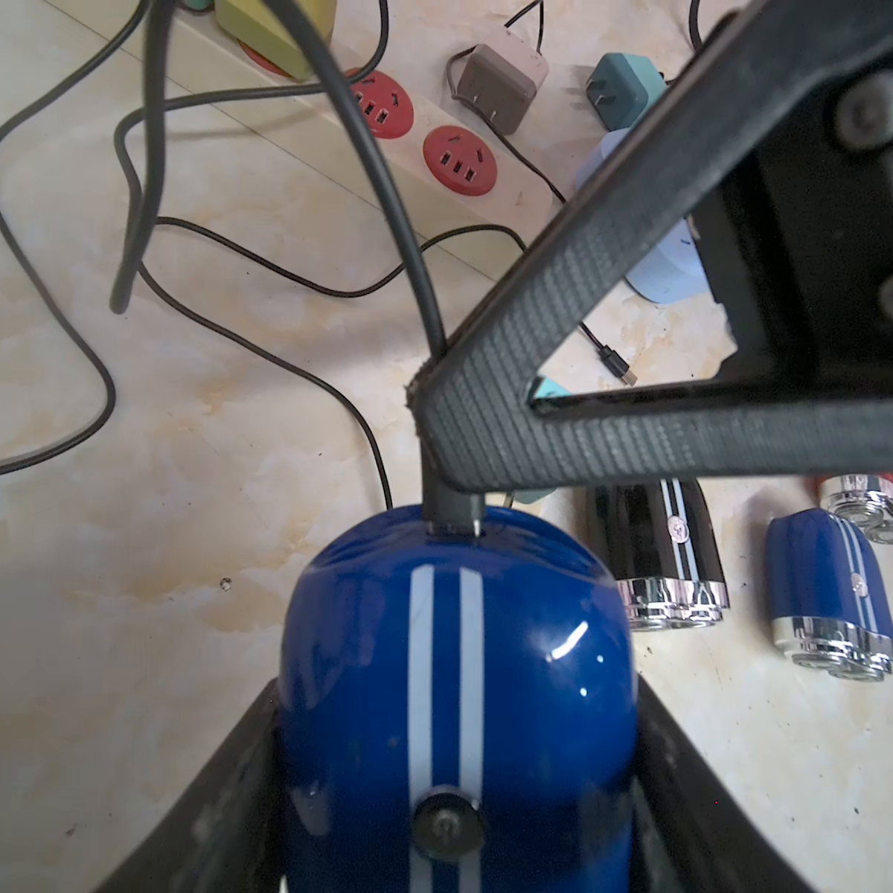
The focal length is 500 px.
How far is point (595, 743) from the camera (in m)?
0.068
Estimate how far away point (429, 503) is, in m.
0.076
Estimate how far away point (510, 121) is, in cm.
29.1
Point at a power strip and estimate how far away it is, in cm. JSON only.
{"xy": [209, 53], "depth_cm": 20.3}
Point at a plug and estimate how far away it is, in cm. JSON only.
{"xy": [626, 85], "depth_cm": 32.8}
